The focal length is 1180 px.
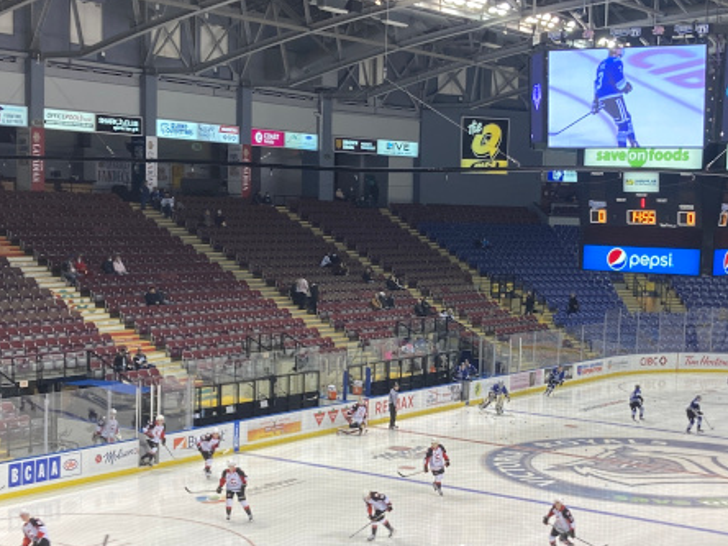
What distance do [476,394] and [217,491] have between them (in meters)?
14.0

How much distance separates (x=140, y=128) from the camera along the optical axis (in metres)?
42.1

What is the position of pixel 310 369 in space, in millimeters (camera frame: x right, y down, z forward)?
(-1478, 2730, 33347)

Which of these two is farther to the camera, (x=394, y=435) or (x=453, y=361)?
(x=453, y=361)

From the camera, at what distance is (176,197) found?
43.7m

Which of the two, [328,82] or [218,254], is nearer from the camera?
[218,254]

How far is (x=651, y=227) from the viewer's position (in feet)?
77.3

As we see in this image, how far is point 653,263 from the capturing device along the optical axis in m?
23.7

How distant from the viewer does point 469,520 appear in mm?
23225

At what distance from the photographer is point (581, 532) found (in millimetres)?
22179

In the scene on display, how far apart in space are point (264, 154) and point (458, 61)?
350 inches

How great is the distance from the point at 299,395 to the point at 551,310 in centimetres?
1783

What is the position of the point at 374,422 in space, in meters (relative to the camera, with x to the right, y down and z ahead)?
(0.32, 4.35, 34.32)

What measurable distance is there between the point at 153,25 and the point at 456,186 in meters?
22.6

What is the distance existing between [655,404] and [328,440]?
40.9 ft

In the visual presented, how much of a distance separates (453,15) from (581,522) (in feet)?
73.9

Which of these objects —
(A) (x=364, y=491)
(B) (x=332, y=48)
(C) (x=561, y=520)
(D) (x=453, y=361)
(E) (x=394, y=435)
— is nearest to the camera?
(C) (x=561, y=520)

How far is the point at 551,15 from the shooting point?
41.3 m

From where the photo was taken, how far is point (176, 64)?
1700 inches

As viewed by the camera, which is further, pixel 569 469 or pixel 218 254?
pixel 218 254

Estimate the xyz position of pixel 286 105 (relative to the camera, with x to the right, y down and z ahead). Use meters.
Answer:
(-3.04, -6.60, 47.77)

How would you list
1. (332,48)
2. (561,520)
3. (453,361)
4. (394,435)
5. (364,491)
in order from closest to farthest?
(561,520) → (364,491) → (394,435) → (453,361) → (332,48)

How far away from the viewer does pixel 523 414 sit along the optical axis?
119 feet
